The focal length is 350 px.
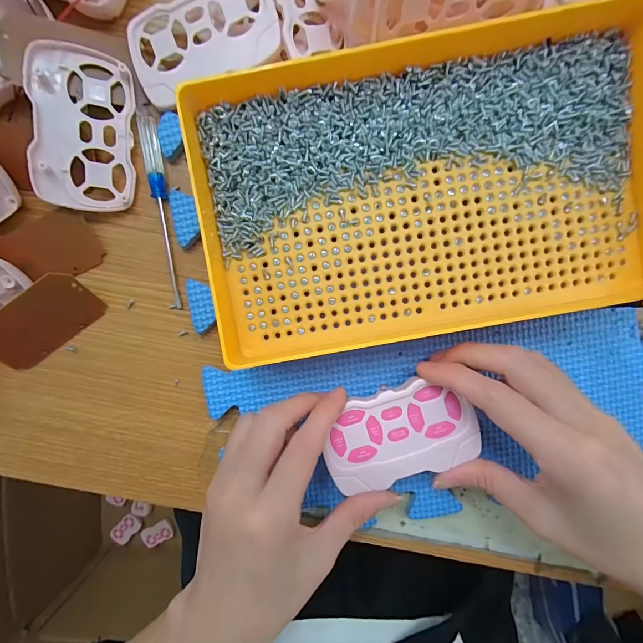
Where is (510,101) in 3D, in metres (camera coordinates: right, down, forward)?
(0.102, -0.119, 0.205)

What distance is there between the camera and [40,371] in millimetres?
226

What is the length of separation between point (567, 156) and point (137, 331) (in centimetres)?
27.7

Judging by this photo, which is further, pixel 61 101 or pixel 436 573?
pixel 436 573

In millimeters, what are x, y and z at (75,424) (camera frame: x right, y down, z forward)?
(-168, 71, 229)

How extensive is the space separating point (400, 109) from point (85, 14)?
0.647 feet

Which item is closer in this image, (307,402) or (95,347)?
(307,402)

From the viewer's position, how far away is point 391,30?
0.196 m

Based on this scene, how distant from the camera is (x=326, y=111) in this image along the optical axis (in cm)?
20.0

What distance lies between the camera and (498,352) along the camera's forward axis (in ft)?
0.600

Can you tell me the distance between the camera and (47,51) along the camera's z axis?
0.650ft

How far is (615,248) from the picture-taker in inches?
8.43

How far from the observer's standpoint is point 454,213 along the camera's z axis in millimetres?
209

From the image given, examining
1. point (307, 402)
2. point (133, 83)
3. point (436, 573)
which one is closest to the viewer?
point (307, 402)

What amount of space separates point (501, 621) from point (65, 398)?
38.7 cm

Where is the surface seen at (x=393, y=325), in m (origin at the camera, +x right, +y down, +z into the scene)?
(0.042, 0.004, 0.209)

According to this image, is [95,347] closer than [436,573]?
Yes

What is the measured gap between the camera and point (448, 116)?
20.4cm

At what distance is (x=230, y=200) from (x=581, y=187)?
0.655ft

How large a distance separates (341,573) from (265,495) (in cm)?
15.8

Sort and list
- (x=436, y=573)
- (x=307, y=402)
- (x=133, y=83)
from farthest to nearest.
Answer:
(x=436, y=573) > (x=133, y=83) > (x=307, y=402)

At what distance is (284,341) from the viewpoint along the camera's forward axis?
20.8 cm

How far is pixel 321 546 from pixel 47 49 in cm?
31.1
